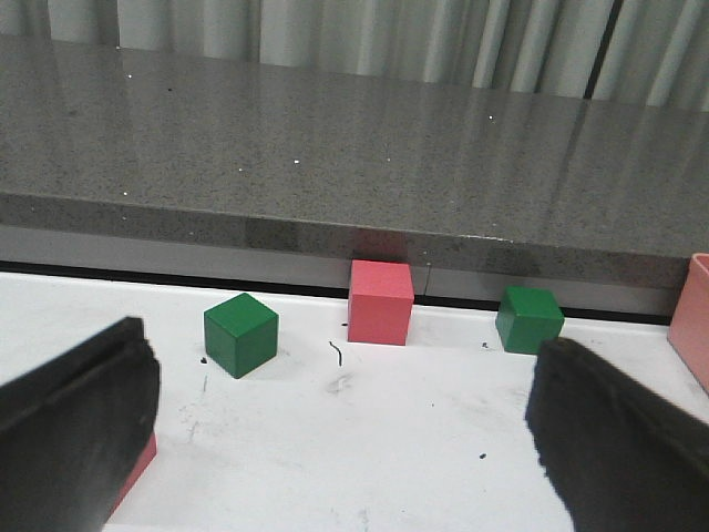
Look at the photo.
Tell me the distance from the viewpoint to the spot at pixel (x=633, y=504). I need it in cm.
Its depth is about 7.7 centimetres.
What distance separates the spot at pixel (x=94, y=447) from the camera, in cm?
Approximately 7.9 centimetres.
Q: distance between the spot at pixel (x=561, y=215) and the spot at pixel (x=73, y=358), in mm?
About 614 millimetres apart.
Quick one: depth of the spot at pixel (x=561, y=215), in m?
The depth is 0.625 metres.
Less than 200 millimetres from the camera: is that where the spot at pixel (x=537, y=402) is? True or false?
True
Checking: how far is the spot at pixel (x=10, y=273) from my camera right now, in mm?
Looks like 581 millimetres.
